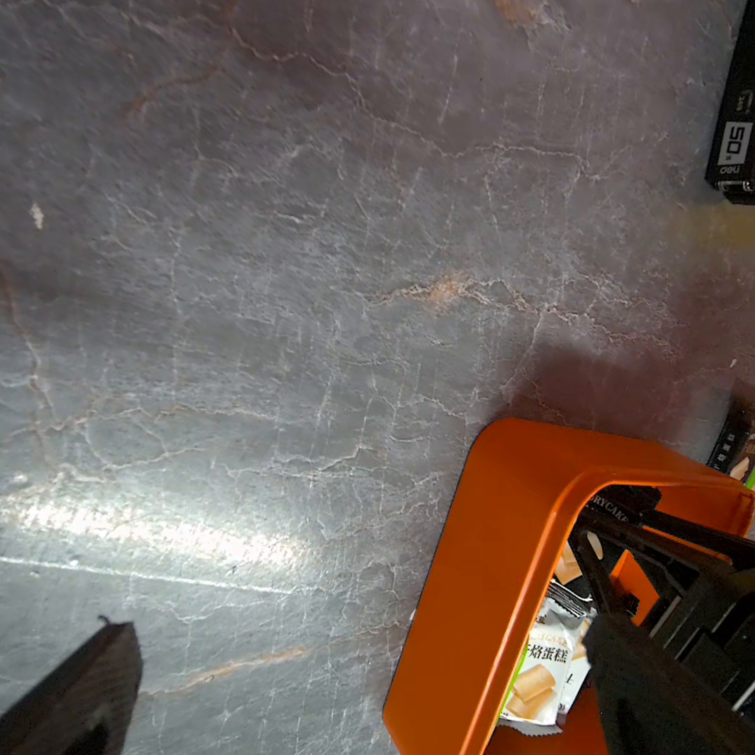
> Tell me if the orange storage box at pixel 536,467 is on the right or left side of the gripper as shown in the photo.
Right
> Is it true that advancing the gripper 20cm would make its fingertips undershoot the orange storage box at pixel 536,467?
No
